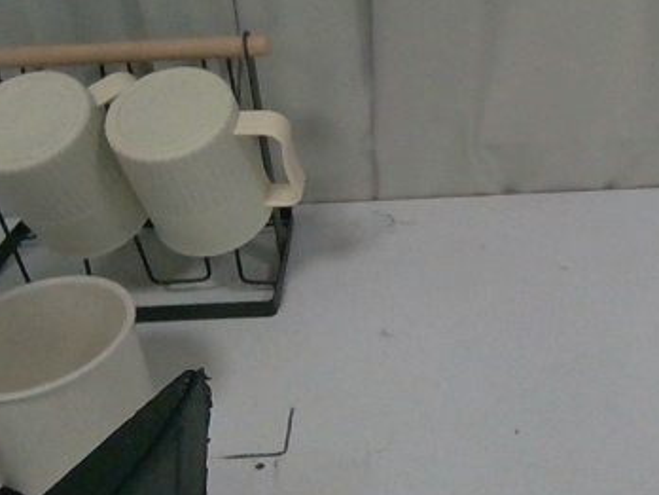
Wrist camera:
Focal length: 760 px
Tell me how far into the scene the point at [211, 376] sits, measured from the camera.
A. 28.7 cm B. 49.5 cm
B. 49.5 cm
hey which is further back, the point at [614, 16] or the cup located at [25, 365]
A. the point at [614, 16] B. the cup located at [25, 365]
A. the point at [614, 16]
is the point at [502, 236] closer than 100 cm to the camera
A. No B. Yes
B. Yes
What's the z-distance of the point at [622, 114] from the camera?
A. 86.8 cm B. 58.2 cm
B. 58.2 cm
